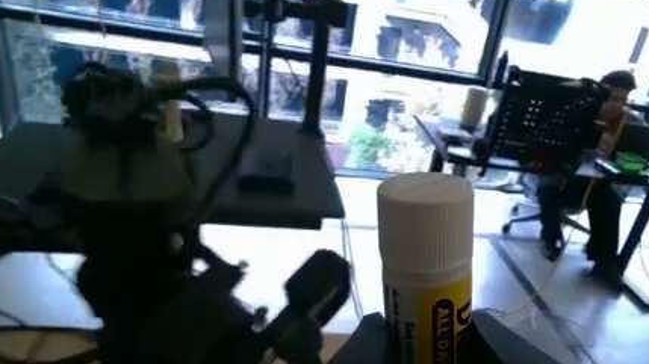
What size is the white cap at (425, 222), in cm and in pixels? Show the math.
Physical size ~ 1.7 cm
Opposite edges: (378, 222), (472, 222)
Size in the image = 472 - 378 = 94 px
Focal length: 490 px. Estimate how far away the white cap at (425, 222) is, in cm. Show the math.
Depth = focal length * physical size / size in the image = 490 * 1.7 / 94 = 8.9 cm
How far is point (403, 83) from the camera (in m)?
3.64
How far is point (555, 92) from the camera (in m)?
2.26
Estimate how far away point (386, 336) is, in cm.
9.4
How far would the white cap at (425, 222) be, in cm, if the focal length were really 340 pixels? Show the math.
Depth = focal length * physical size / size in the image = 340 * 1.7 / 94 = 6.1 cm
